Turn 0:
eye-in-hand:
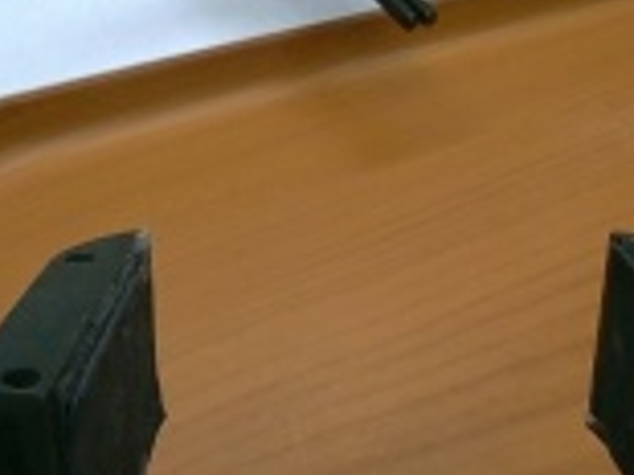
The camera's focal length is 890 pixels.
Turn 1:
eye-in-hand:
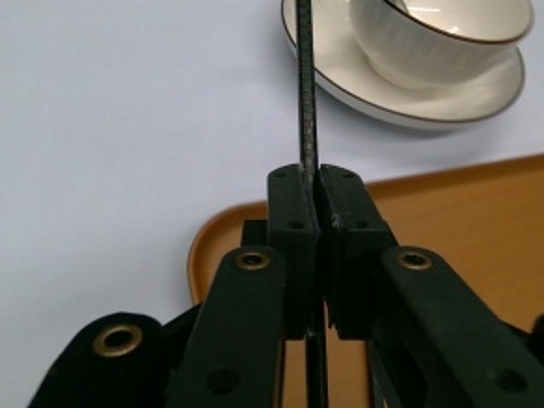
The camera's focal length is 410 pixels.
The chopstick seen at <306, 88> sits 107mm from the camera.
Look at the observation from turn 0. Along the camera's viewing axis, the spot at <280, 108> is 229mm out.
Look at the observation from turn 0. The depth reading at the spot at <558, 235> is 206mm.
